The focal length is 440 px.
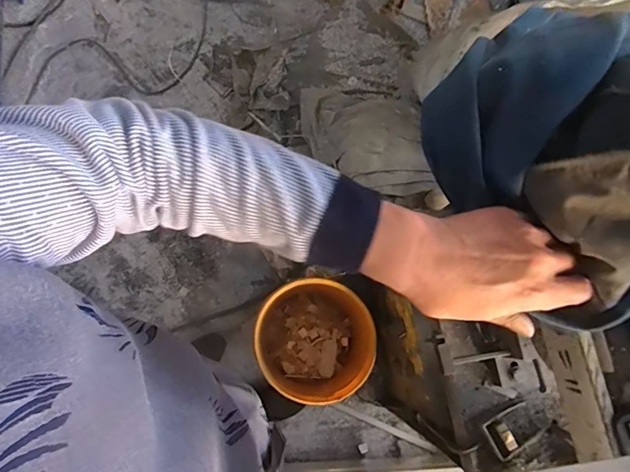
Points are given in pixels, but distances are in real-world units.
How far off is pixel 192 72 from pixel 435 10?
847mm

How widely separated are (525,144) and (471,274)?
4.56 inches

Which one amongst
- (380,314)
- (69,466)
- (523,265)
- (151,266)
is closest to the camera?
(69,466)

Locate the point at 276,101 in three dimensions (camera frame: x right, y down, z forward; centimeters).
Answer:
(-13.3, -45.1, 146.0)

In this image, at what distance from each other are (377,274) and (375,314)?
872 millimetres

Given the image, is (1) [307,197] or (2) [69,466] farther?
(1) [307,197]

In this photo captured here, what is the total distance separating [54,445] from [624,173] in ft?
1.22

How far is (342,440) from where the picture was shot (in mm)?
1312

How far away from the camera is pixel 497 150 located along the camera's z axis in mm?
366

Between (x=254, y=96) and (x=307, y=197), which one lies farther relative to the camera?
(x=254, y=96)

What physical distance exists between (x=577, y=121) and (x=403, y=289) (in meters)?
0.19

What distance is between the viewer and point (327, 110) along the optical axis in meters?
1.35

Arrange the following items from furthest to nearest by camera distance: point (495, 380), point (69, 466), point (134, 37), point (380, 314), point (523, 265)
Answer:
point (134, 37) > point (380, 314) > point (495, 380) > point (523, 265) > point (69, 466)

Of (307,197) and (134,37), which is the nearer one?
(307,197)

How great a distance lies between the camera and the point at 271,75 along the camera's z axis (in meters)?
1.46

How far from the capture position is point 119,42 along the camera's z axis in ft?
4.87

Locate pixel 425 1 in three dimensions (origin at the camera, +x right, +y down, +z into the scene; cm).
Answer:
(36.5, -78.5, 149.5)

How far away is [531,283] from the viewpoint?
0.32 metres

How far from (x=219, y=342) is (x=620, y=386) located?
1.09m

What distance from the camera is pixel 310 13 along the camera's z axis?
5.032 ft

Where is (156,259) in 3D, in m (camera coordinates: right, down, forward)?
(-0.511, 0.076, 1.369)

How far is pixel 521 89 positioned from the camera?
0.36 m

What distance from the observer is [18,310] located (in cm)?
21.6
